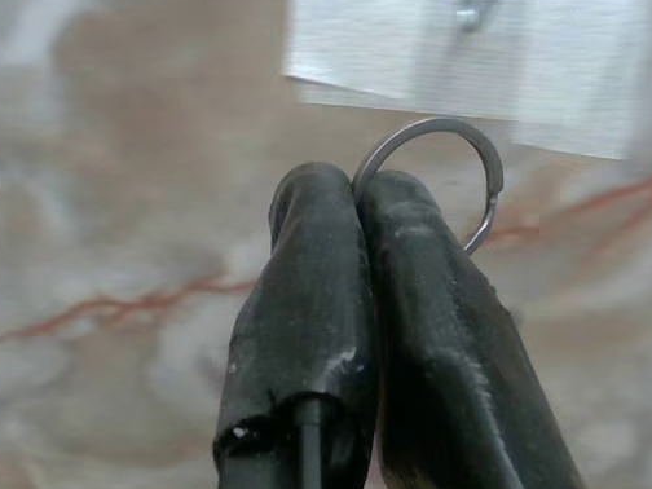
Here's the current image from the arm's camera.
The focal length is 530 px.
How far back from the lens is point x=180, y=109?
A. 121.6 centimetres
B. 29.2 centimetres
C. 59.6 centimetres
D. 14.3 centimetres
D

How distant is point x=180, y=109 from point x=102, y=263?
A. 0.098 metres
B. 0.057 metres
B

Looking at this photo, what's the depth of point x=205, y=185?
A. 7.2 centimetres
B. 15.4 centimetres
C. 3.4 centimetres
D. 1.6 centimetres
B

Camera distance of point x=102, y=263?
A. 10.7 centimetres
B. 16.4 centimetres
B

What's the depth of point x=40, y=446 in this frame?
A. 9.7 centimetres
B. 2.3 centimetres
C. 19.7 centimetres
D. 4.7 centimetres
C

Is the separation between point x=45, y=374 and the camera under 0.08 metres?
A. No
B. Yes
A

